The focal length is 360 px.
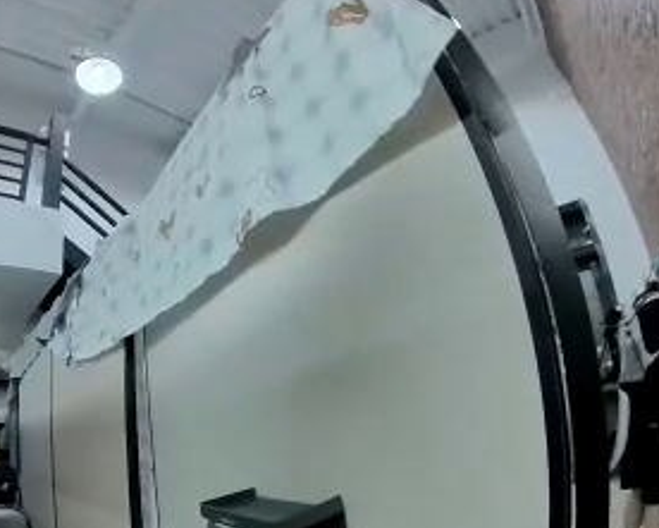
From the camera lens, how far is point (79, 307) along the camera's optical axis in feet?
3.688

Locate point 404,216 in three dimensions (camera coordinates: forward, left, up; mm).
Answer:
(404, -78, 50)

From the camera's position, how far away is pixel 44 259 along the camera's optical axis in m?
2.304

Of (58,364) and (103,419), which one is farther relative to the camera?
(58,364)

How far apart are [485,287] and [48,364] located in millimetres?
1834

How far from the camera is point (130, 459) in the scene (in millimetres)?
741

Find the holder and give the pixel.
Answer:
[278,512]

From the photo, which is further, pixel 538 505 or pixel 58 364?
pixel 58 364

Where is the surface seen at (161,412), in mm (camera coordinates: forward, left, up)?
(753, 400, -348)

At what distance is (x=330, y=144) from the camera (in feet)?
1.580

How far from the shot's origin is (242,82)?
0.676 m

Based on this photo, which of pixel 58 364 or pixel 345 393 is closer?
pixel 345 393

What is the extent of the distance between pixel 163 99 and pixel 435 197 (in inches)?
206.39

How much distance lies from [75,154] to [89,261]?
3484 millimetres

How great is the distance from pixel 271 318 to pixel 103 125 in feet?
15.986

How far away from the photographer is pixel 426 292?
1.207 feet

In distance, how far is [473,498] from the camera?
0.913 feet

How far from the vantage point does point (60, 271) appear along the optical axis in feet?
7.812
